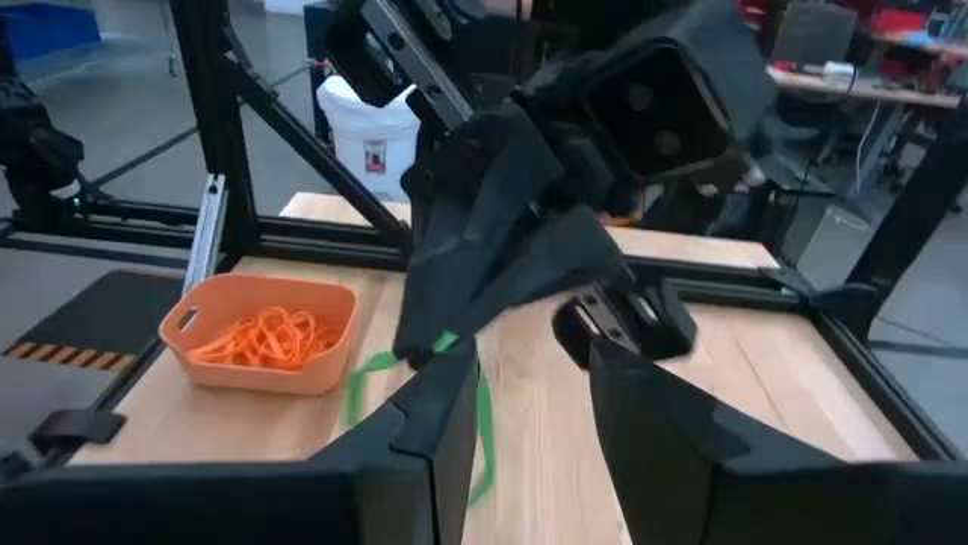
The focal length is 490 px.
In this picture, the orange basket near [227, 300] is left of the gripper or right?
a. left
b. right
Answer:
a
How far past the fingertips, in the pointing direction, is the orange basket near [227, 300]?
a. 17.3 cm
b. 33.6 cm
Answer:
b
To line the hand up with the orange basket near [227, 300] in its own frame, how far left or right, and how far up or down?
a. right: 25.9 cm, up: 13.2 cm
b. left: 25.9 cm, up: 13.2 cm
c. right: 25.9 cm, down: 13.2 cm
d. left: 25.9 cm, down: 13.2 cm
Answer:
d
